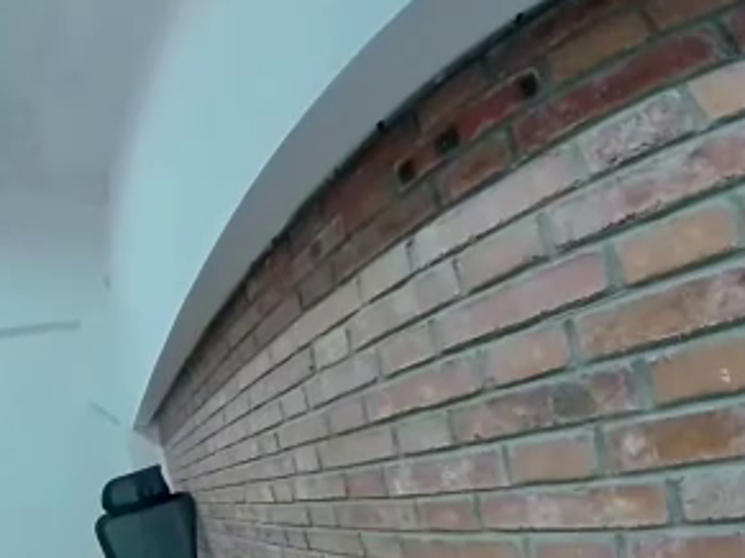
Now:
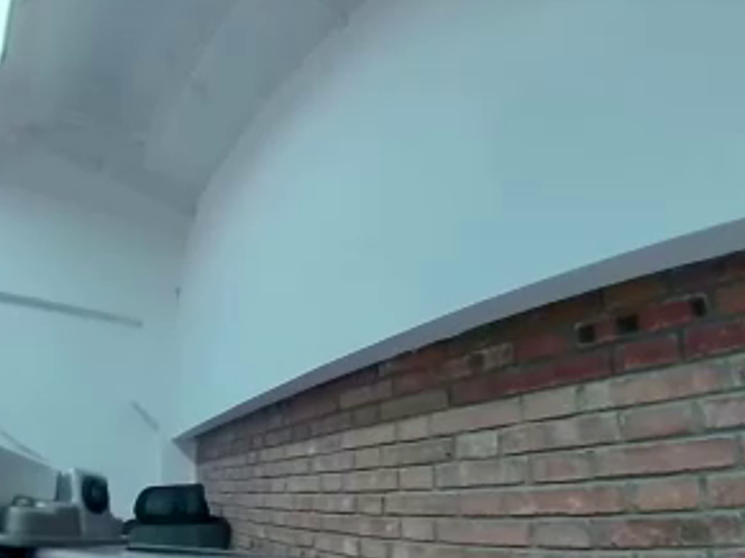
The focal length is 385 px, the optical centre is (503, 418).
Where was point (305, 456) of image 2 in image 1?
[220, 409]
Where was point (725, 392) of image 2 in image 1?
[580, 187]
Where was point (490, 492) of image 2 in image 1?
[351, 400]
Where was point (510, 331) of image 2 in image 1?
[338, 202]
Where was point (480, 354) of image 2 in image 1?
[316, 240]
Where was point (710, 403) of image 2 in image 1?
[562, 208]
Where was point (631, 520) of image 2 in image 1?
[491, 401]
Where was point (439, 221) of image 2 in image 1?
[235, 104]
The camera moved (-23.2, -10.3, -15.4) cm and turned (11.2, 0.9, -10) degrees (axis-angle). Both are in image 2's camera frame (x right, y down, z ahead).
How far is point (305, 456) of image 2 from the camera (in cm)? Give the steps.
Match in image 1: (220, 409)
Lens distortion: too large to triangulate
Depth by eye ≈ 114.3 cm
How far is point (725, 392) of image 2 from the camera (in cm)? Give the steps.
Match in image 1: (580, 187)
Lens distortion: too large to triangulate
Depth by eye ≈ 53.6 cm
